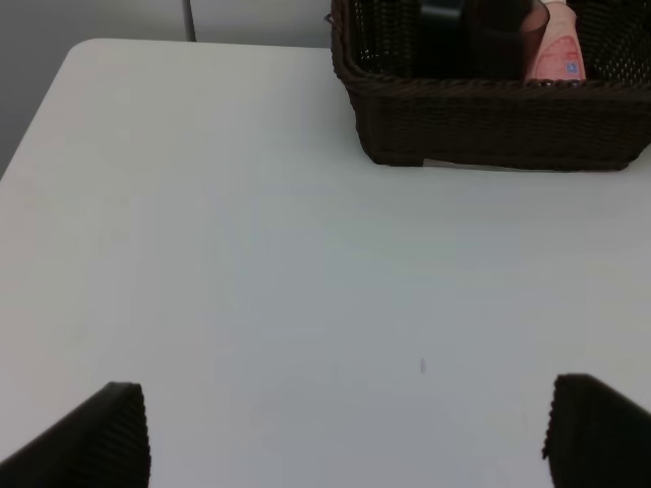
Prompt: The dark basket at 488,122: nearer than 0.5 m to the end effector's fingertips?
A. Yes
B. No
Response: A

